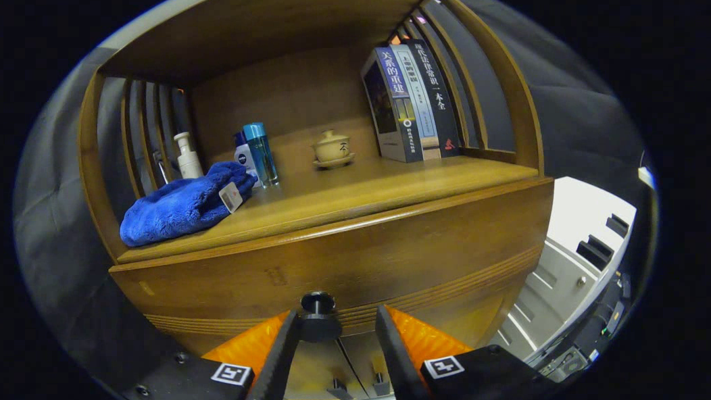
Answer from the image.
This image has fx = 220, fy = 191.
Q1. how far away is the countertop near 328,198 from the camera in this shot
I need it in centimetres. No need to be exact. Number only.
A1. 22

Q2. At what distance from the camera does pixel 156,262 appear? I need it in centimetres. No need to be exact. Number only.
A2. 15

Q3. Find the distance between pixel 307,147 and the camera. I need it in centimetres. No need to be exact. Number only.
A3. 51

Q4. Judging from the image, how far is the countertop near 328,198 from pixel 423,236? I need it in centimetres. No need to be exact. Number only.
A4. 10

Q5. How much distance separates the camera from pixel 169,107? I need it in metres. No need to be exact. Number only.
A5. 0.32

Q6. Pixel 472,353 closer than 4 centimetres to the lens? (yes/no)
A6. no

